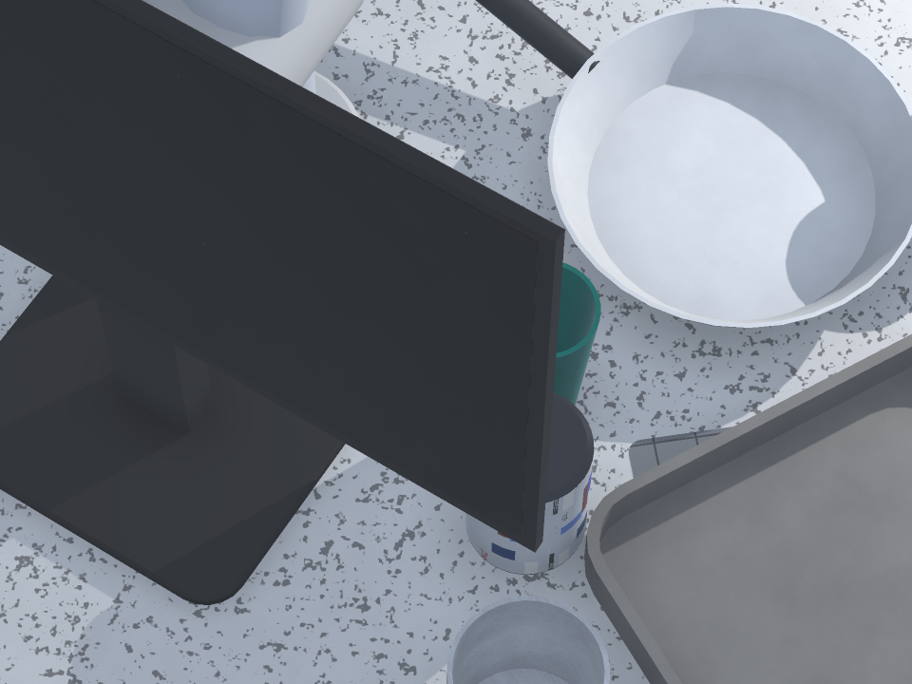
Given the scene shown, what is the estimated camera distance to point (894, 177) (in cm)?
185.5

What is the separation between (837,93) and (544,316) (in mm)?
596

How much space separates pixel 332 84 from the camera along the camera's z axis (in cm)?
187.3

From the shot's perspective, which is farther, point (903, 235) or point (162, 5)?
point (903, 235)

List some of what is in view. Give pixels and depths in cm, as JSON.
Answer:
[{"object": "pan", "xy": [728, 161], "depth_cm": 188.0}]

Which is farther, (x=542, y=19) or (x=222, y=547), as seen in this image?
(x=542, y=19)

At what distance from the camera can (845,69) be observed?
188.2cm

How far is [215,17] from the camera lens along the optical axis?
1.646 meters

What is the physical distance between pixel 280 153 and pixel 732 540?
0.503 metres

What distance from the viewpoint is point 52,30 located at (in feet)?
4.623

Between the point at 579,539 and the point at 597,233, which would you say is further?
the point at 597,233

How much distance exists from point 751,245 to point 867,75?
0.136 metres

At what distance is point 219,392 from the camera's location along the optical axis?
1.794m

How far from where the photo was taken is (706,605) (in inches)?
68.33

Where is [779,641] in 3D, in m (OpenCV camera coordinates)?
(0.192, 0.178, 1.725)

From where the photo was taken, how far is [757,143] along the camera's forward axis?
6.189 feet

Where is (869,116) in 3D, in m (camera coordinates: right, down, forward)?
(0.268, -0.146, 1.877)

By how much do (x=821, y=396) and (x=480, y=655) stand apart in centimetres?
27.4
